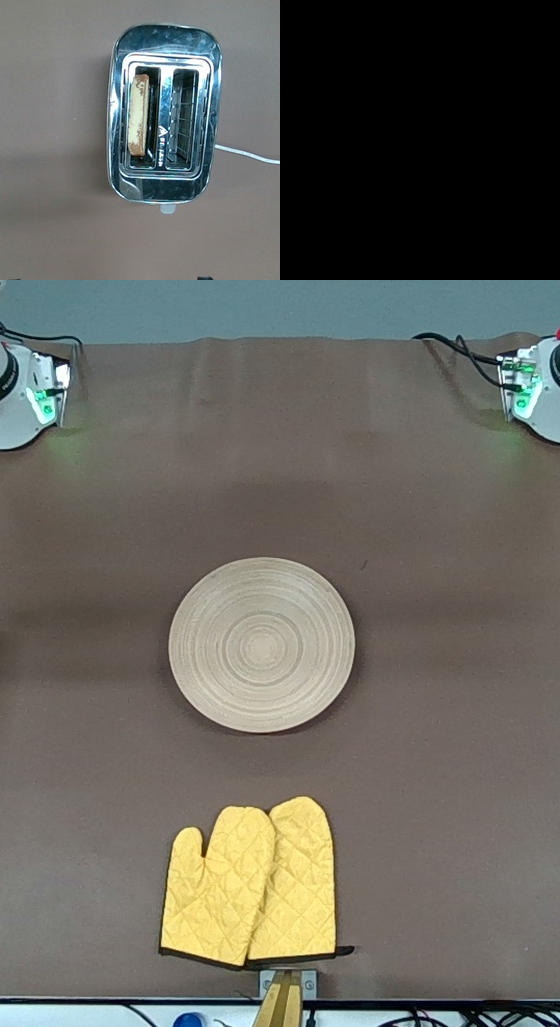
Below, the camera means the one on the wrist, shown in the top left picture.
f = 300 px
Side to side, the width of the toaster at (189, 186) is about 156mm.
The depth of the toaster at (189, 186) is 429mm.
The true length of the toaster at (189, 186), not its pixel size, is 247mm.
